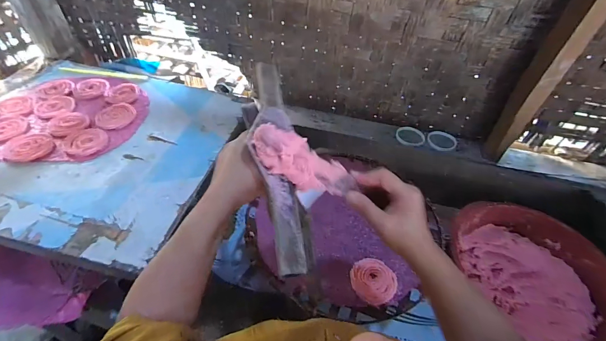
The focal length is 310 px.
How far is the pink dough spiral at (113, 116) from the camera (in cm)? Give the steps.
Opposite edges: (94, 120), (136, 112)
Real size ≈ 10.5 cm
Size in the image = √((136 − 94)² + (120 − 112)²) = 43 px
Distance from the camera = focal length × real size ÷ size in the image = 310 × 10.5 ÷ 43 = 75.7 cm
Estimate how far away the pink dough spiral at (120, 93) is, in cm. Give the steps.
Opposite edges: (105, 94), (140, 92)
Real size ≈ 9.2 cm
Size in the image = √((140 − 105)² + (94 − 92)²) = 35 px
Distance from the camera = focal length × real size ÷ size in the image = 310 × 9.2 ÷ 35 = 81.5 cm
